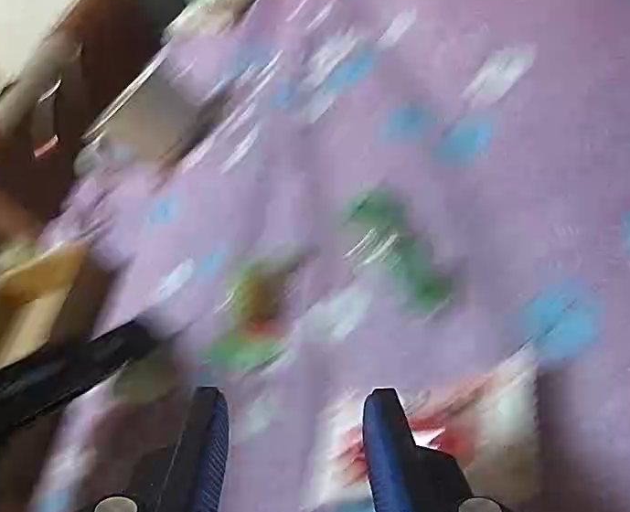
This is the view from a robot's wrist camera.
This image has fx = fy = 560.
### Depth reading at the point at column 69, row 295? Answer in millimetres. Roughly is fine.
371mm

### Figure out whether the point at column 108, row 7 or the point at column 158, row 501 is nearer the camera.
the point at column 158, row 501

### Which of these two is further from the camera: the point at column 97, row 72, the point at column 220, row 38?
the point at column 97, row 72

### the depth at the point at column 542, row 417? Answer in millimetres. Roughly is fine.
139mm

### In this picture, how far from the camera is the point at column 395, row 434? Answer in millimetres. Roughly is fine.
101mm

